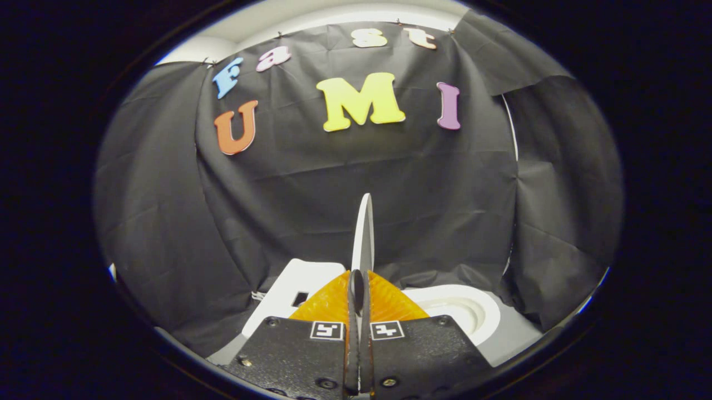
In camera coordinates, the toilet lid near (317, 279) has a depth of 440 mm.
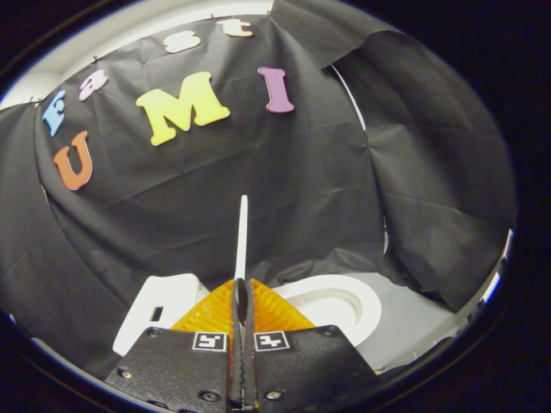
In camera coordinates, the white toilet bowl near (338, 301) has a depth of 499 mm.
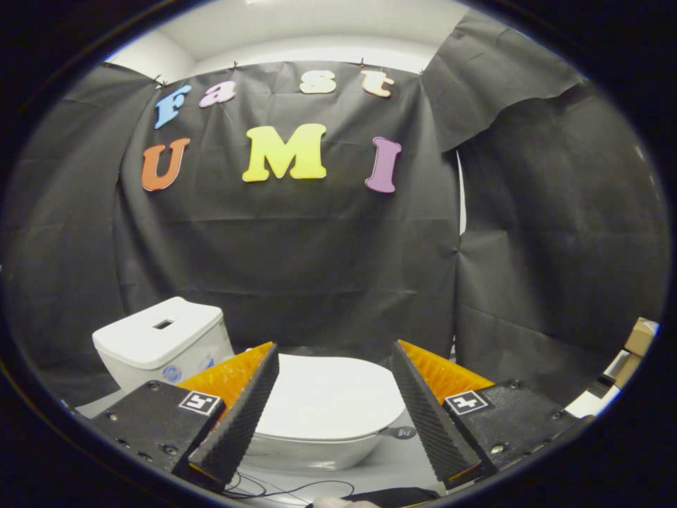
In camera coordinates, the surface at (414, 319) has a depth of 1062 mm.
